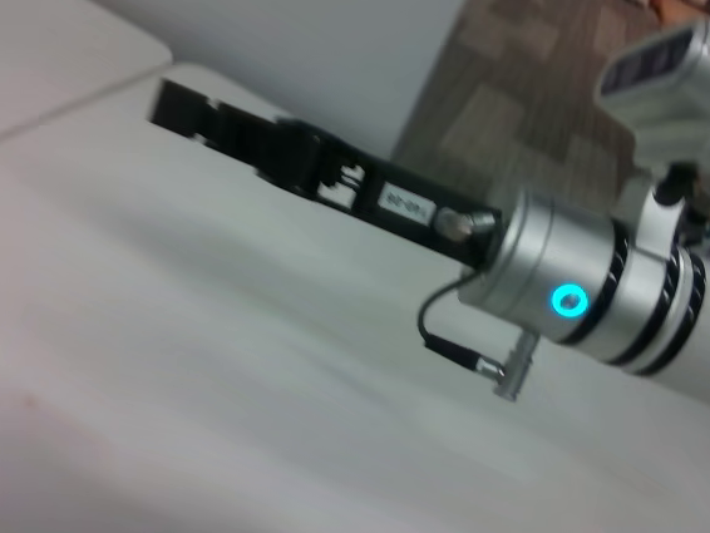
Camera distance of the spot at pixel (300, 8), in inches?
approximately 25.6 in

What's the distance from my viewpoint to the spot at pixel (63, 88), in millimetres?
approximately 552 mm

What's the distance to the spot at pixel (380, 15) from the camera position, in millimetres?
approximately 633 mm

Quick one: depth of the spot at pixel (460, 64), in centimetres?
approximately 311.0 cm

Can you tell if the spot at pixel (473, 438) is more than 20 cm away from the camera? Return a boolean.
true

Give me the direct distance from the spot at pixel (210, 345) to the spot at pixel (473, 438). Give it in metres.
approximately 0.157 m

